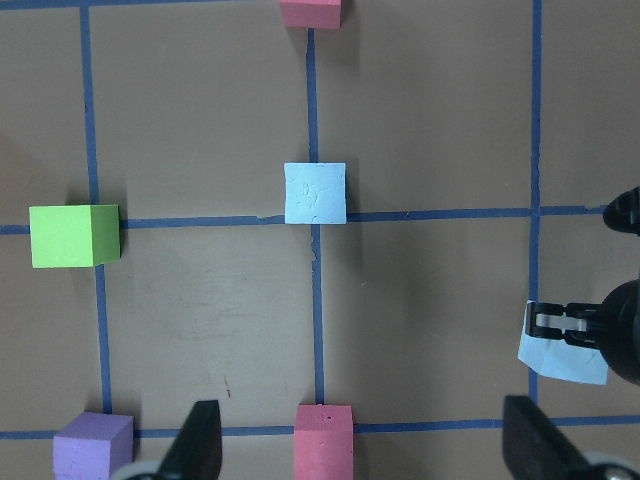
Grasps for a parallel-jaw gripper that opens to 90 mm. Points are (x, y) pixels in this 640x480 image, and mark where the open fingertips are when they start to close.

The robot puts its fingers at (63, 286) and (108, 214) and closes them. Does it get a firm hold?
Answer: No

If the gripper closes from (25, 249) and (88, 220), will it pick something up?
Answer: No

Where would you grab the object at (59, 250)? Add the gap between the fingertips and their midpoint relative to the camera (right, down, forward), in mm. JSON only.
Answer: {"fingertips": [[73, 194], [77, 275]], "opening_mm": 84, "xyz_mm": [-254, -7, 477]}

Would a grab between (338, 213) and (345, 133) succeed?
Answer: No

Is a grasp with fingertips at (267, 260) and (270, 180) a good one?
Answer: No

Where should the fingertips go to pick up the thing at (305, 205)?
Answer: [[278, 194], [354, 194]]

